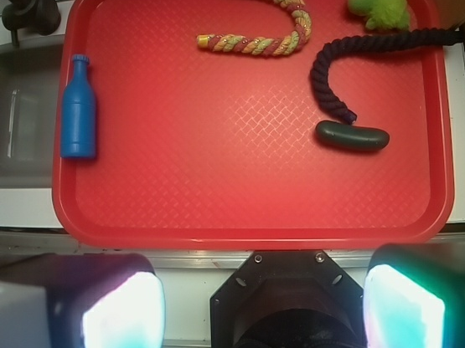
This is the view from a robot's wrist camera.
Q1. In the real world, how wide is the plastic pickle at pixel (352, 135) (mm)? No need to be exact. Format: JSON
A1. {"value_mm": 23}

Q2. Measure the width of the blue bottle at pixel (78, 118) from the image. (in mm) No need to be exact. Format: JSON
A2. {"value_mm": 33}

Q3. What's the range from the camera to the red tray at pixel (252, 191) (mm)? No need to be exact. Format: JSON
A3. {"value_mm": 289}

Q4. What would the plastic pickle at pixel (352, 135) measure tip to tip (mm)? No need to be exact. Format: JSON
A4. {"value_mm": 74}

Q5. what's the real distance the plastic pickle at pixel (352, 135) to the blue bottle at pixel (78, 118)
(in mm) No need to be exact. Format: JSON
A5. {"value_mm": 280}

